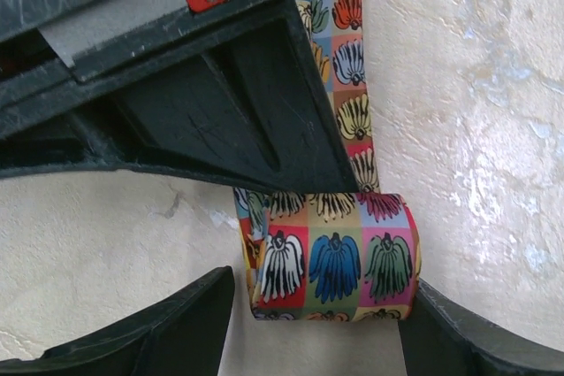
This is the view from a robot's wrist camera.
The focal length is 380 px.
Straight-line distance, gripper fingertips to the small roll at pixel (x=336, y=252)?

4.2cm

